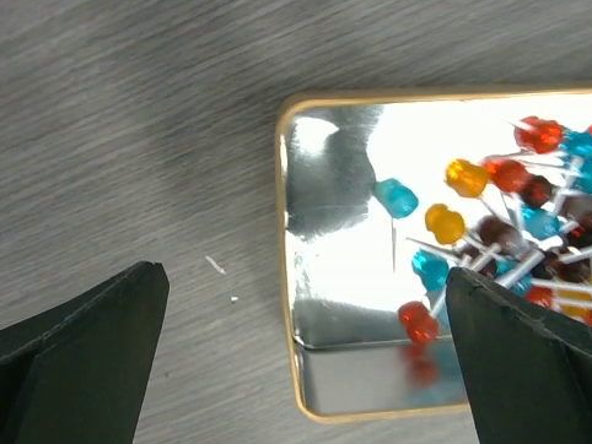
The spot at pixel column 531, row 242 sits 201 millimeters from the camera.
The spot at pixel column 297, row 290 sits 214 millimeters from the camera.
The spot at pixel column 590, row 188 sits 193 millimeters from the camera.
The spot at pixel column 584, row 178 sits 192 millimeters from the camera.
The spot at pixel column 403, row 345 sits 223 millimeters from the camera.
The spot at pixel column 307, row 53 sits 185 millimeters from the camera.
